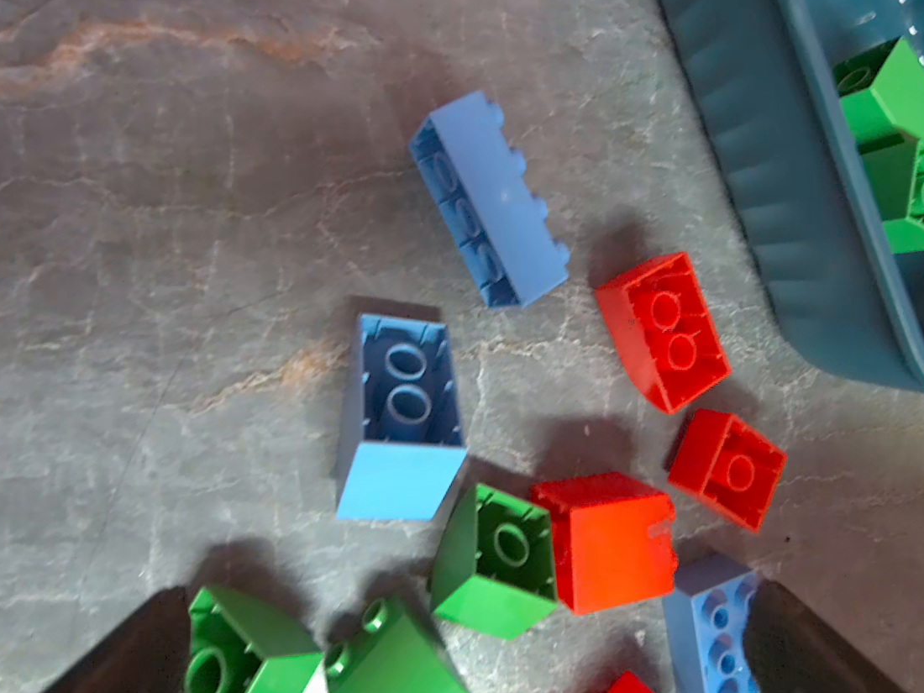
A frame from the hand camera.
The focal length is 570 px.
gripper centering move for the teal tub @ (758, 144): right 4.4 in, up 1.5 in
jaw tips to the teal tub @ (758, 144) forward along the approach axis: 6.0 in
